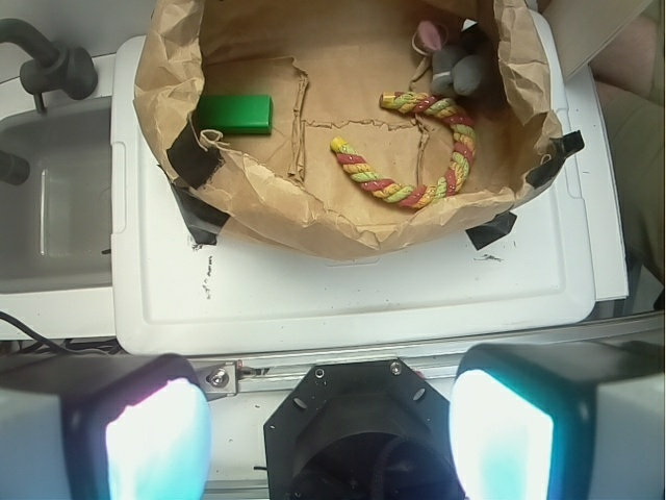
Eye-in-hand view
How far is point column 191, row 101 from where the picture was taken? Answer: 7.8in from the camera.
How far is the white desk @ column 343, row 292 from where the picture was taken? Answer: 11.3in from the camera.
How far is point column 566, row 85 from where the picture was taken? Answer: 11.8in from the camera.
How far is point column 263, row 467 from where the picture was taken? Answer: 11.4in from the camera.
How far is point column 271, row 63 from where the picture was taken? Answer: 11.8in from the camera.
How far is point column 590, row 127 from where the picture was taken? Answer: 11.6in from the camera.
